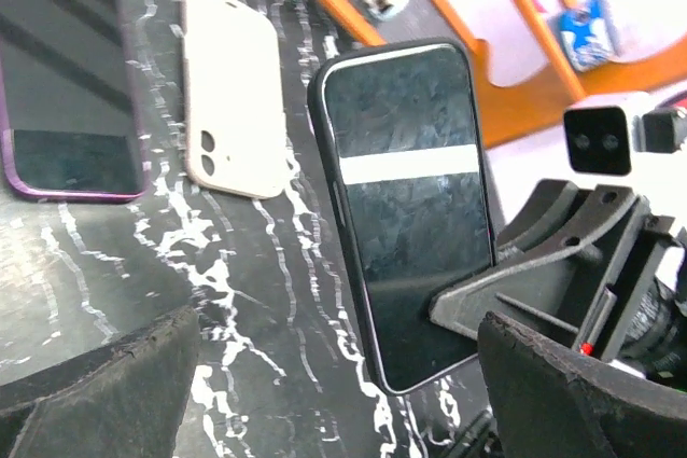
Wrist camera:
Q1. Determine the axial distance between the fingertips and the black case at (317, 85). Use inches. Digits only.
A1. 3.0

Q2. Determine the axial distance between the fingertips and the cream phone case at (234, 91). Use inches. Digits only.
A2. 9.2

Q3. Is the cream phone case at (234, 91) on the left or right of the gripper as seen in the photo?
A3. left

